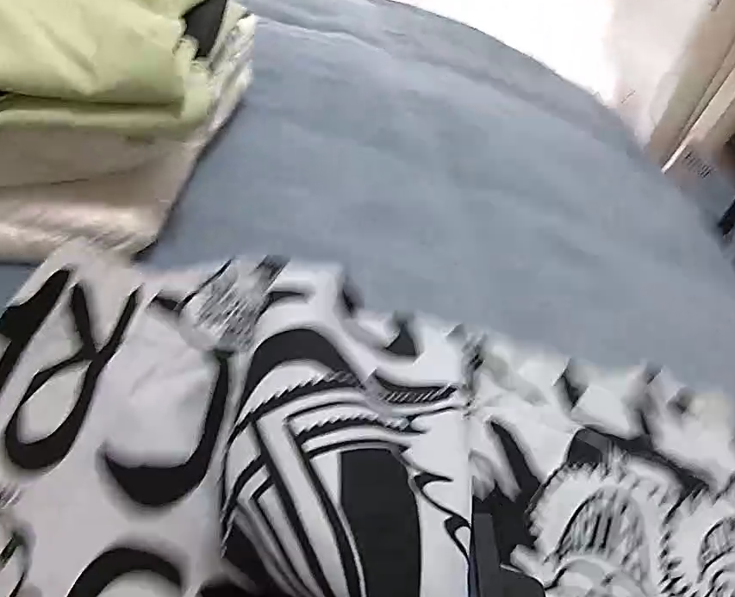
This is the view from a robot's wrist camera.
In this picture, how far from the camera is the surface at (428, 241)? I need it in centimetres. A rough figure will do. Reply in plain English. About 37 cm from the camera.
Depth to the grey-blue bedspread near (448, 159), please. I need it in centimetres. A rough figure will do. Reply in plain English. Roughly 49 cm from the viewpoint.
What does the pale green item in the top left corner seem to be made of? It seems to be made of soft fabric.
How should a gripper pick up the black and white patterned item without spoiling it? Pinch a fold gently, then lift slowly.
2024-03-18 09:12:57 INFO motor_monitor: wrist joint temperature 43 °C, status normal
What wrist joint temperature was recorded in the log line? The log line recorded a wrist joint temperature of 43 °C.
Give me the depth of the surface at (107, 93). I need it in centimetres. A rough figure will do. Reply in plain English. Roughly 21 cm.
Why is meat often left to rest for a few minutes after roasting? Resting lets the juices settle back through the meat, so less is lost when it is carved.
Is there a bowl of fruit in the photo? No, there isn't.
